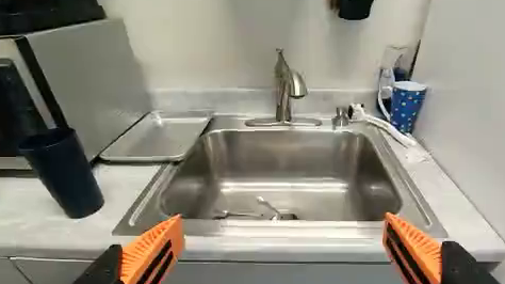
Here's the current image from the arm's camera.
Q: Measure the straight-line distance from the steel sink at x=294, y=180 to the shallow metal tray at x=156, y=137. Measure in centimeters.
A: Around 47.4 cm, point to point.
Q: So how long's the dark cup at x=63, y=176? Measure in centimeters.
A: It comes to about 17.7 cm.
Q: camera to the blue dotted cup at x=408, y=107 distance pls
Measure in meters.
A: Approximately 0.743 m.
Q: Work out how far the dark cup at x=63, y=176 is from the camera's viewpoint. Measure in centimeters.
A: Approximately 45.6 cm.
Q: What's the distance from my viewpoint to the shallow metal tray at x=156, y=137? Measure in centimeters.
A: The depth is 79.6 cm.
